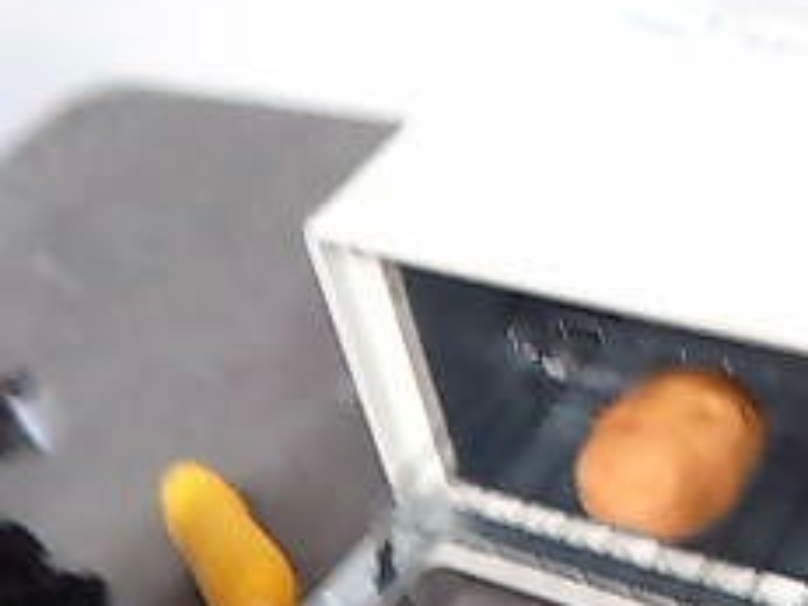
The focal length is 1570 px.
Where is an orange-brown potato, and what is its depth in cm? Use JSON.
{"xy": [669, 453], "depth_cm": 64.9}
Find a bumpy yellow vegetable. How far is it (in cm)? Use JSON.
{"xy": [243, 576], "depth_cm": 77.9}
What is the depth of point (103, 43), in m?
1.204
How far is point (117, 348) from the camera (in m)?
0.985
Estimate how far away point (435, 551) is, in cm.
79.6
